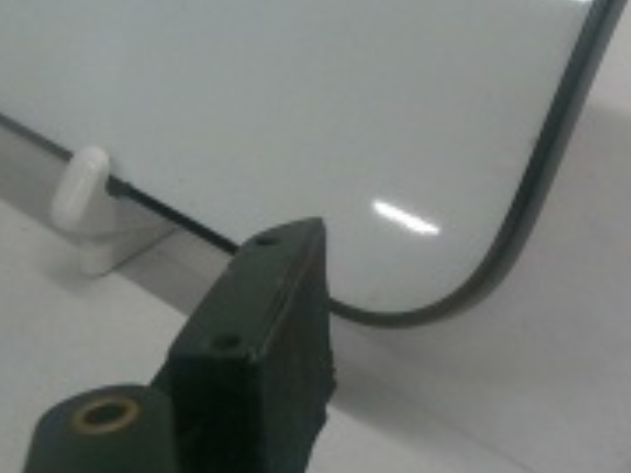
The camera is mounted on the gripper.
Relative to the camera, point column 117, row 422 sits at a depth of 2.8 inches.
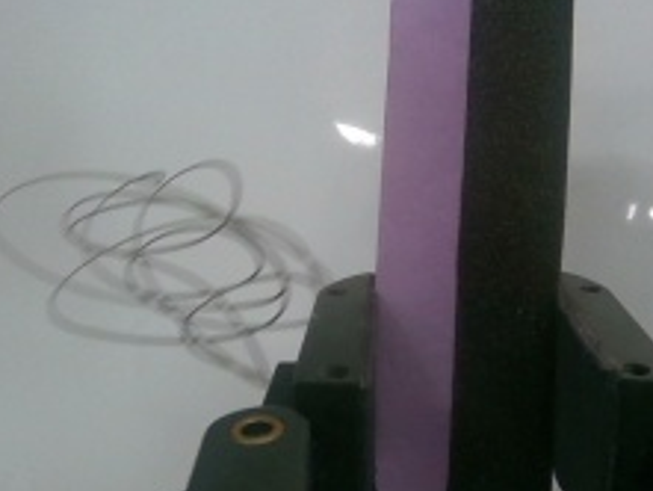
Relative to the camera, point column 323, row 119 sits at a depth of 8.5 inches.
